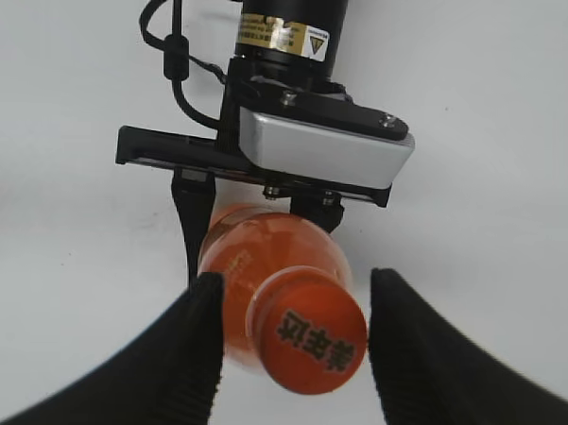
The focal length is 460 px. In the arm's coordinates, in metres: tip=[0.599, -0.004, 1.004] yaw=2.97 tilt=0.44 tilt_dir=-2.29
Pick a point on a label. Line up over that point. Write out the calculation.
Label: at (295, 38)
Where the gripper would land: (213, 223)
Offset right in the image: about 0.042 m
Offset up in the image: about 0.122 m
Image right, in the arm's axes = (cos(yaw), sin(yaw)) = (cos(2.97), sin(2.97)) = (-0.985, 0.171)
Image up, in the arm's axes = (-sin(yaw), cos(yaw)) = (-0.171, -0.985)
Move = offset right * image right + offset up * image up = 0.042 * (-0.985, 0.171) + 0.122 * (-0.171, -0.985) = (-0.062, -0.113) m
Target = tip + move = (0.599, -0.004) + (-0.062, -0.113) = (0.537, -0.117) m
Distance to move = sqrt((-0.062)^2 + (-0.113)^2) = 0.129 m
Lined up to begin with (within 0.02 m)? 0.129 >= 0.02, so no
